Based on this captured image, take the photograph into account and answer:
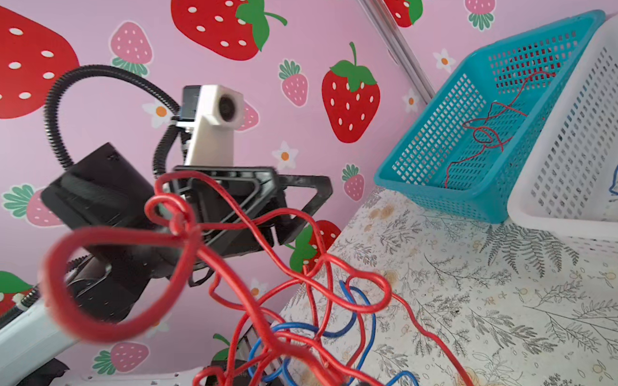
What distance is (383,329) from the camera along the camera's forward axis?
19.00 inches

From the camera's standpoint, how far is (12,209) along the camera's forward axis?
0.63m

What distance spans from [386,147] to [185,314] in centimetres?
63.1

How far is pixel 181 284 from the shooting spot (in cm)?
9.9

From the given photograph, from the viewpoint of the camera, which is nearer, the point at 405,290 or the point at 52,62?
the point at 405,290

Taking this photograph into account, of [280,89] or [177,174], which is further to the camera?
[280,89]

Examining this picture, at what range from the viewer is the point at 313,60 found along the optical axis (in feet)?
2.59

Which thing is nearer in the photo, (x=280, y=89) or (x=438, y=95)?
(x=438, y=95)

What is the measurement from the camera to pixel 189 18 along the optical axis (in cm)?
69.8

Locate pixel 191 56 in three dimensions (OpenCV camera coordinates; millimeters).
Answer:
(-227, -252, 703)

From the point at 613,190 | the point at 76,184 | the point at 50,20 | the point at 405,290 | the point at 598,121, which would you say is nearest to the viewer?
the point at 76,184

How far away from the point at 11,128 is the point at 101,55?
0.603 feet

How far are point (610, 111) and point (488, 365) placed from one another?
13.81 inches

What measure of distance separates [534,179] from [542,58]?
330 mm

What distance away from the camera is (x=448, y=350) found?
14.51 inches

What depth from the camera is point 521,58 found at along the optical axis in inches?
22.45

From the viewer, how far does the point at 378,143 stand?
2.874 ft

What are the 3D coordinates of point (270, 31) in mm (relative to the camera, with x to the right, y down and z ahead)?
(-78, -329, 752)

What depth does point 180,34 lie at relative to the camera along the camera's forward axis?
694mm

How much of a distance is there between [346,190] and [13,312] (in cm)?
64.1

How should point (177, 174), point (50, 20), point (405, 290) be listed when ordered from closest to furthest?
point (177, 174), point (405, 290), point (50, 20)

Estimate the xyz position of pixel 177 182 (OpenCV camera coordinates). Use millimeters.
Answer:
(-94, -6, 253)

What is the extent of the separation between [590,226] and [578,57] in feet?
0.93
